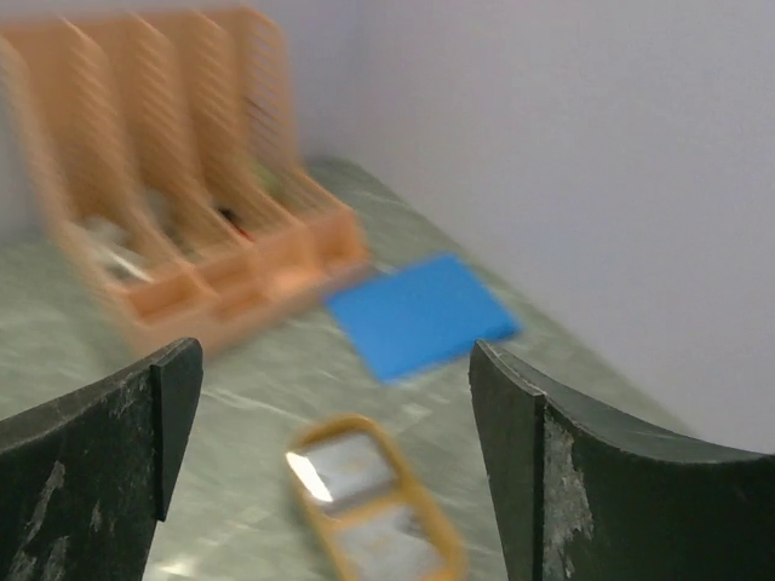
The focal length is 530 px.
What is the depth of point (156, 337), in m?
0.556
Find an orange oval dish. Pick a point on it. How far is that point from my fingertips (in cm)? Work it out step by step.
Where the fingertips would meet: at (335, 354), depth ≈ 14.9 cm
Orange oval dish: at (362, 521), depth ≈ 50.1 cm
Forward = object depth - fingertip depth = 50.1 - 14.9 = 35.2 cm
Right of the fingertips ≈ 1.2 cm
Down from the fingertips ≈ 20.4 cm
Total distance = sqrt(forward^2 + right^2 + down^2) = sqrt(35.2^2 + 1.2^2 + 20.4^2) = 40.7 cm
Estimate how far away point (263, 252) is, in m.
0.672
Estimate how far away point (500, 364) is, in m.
0.119
